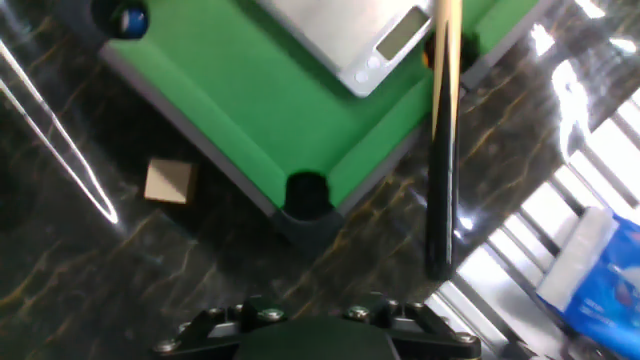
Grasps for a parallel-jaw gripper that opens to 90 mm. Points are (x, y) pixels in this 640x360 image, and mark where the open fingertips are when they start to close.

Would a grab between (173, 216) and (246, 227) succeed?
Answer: No

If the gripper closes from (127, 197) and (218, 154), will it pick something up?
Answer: Yes

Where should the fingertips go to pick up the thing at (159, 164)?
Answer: [[139, 174], [209, 185]]

